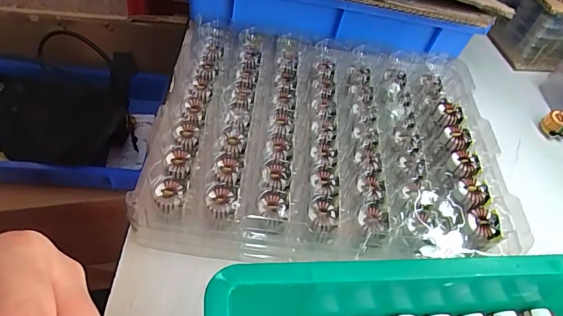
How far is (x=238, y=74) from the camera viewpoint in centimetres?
40.2

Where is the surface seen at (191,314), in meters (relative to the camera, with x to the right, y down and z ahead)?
(-0.065, 0.113, 0.278)

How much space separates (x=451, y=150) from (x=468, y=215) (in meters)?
0.075

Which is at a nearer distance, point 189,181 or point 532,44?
point 189,181

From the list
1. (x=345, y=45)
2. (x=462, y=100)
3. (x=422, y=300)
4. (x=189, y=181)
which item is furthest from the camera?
(x=345, y=45)

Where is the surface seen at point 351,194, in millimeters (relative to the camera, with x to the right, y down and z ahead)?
(59, 31, 325)

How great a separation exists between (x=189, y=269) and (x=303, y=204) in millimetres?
103

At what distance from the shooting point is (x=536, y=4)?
54.4 cm

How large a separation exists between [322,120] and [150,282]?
8.31 inches

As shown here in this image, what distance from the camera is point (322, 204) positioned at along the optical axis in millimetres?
315

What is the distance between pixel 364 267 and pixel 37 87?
66.8 cm

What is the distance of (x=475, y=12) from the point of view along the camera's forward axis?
449mm

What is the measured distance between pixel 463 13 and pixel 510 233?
0.874ft

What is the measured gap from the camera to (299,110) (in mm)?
382

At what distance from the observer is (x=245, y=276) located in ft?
0.711

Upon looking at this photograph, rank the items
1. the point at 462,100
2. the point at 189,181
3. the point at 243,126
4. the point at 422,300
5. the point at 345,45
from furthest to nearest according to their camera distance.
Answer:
1. the point at 345,45
2. the point at 462,100
3. the point at 243,126
4. the point at 189,181
5. the point at 422,300

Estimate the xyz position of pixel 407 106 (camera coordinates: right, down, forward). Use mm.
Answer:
(132, -55, 412)

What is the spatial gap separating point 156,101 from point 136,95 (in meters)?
0.043

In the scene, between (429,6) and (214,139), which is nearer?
(214,139)

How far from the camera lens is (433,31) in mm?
490

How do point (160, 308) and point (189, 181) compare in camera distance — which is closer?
point (160, 308)

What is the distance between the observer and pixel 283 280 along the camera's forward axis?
0.717 ft

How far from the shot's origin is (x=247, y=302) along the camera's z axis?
227mm
